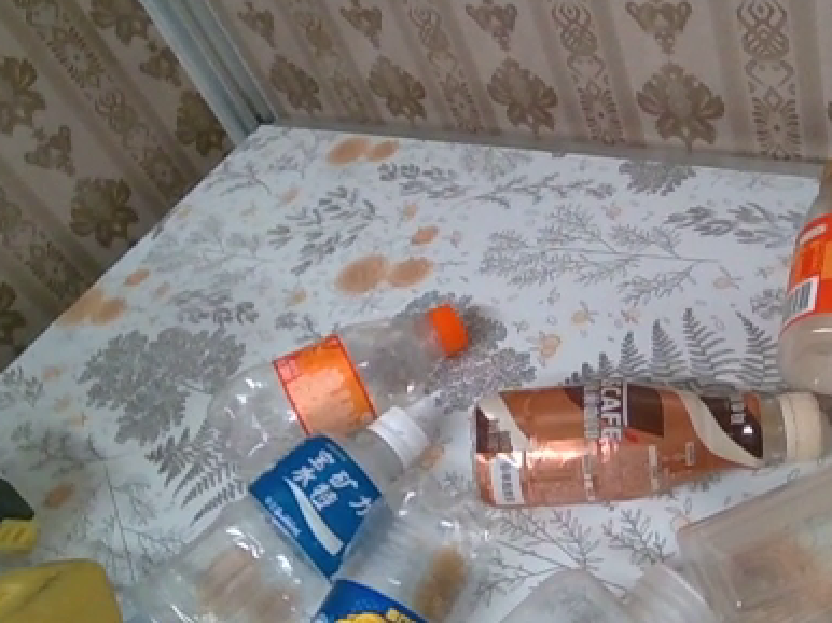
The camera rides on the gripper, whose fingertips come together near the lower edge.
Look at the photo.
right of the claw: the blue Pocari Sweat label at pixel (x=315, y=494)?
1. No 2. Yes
1
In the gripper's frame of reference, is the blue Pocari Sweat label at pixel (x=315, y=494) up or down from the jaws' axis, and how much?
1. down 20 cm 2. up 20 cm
1
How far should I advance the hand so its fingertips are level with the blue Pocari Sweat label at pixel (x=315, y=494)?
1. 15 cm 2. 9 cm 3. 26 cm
3
